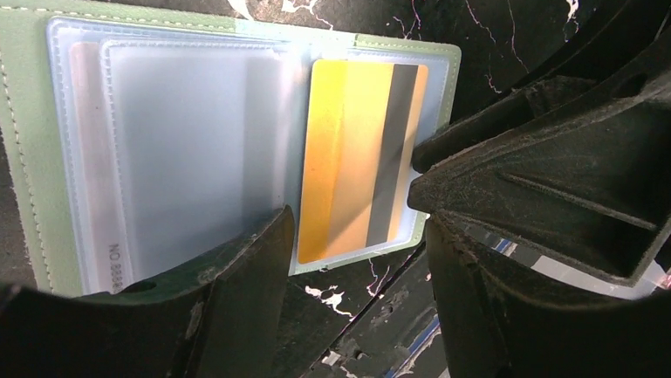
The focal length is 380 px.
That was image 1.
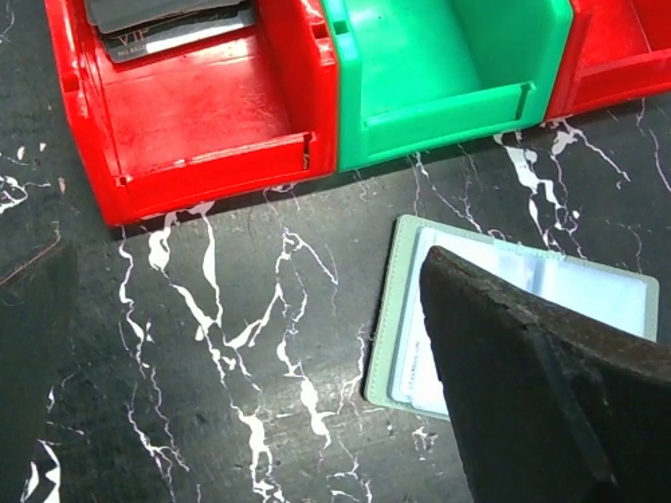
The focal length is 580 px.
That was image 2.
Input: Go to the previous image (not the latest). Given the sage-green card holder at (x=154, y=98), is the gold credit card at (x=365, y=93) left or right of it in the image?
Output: right
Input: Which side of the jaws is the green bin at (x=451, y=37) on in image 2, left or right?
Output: right
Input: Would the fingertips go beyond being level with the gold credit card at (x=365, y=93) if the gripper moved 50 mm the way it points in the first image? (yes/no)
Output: Yes
